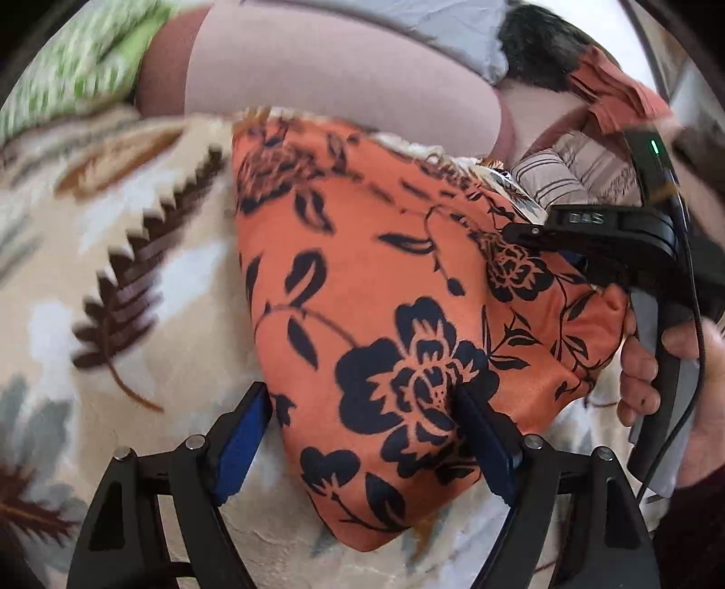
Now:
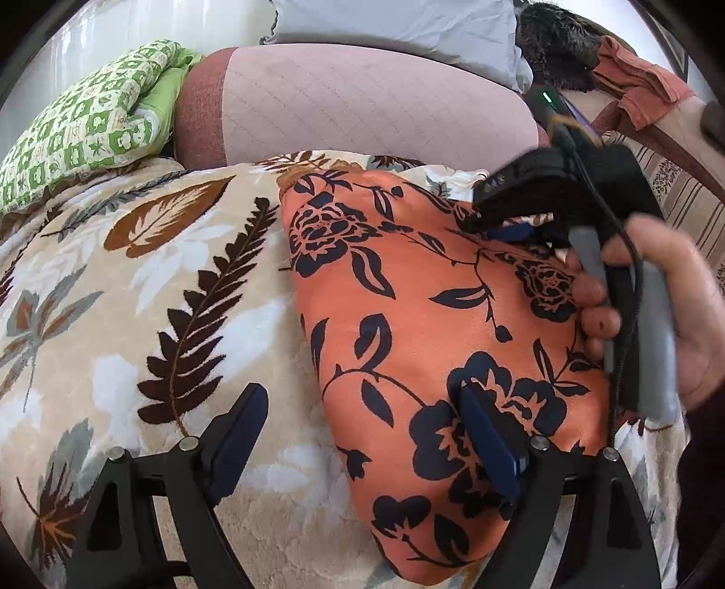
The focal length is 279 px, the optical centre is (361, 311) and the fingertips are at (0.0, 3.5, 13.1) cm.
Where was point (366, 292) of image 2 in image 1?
[305, 229]
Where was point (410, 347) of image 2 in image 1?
[344, 285]
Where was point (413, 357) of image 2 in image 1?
[346, 295]
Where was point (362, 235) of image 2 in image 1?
[309, 174]
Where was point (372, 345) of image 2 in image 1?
[303, 280]
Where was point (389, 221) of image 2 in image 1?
[340, 165]
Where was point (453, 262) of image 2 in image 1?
[403, 210]
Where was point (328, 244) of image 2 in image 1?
[274, 182]
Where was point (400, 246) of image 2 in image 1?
[348, 188]
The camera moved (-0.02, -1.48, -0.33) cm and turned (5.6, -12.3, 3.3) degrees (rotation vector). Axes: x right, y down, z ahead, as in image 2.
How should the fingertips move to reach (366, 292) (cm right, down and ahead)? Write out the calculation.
Same point in image 1: (305, 229)
Lens distortion: too large to triangulate
Estimated depth: about 13.1 cm
Right of the camera = (x - centre x) * depth / focal length = (366 - 361) * 13.1 / 279 = 0.2 cm
Down from the camera = (y - centre y) * depth / focal length = (292 - 311) * 13.1 / 279 = -0.9 cm
Offset = (right, down, depth) - fingertips = (0.2, -0.9, 13.1) - (0.0, 3.5, 13.1) = (0.2, -4.4, 0.0) cm
Would closing now pinch that exact spot? no
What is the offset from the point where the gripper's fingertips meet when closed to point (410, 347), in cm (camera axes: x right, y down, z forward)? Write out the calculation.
Same point in image 1: (344, 285)
Lens distortion: small
Corrected for the turn = (344, 285) rotated by (-5.6, 12.3, -3.3) degrees = (404, 312)
Shift in y = 312 - 347 = -35 px
Pixels from centre = 312 - 311 = 1 px
Depth = (focal length * move down - pixels from centre * move ahead) / shift = (279 * (-1.48) - 1 * (-0.33)) / (-35) = (-412.92 - (-0.33)) / (-35) = -412.59 / (-35) = 11.8 cm
Right of the camera = (x - centre x) * depth / focal length = (410 - 361) * 11.8 / 279 = 2.1 cm
Down from the camera = (y - centre y) * depth / focal length = (347 - 311) * 11.8 / 279 = 1.5 cm
Offset = (right, down, depth) - fingertips = (2.1, 1.5, 11.8) - (0.0, 3.5, 13.1) = (2.1, -2.0, -1.3) cm
Would closing now pinch that exact spot? no
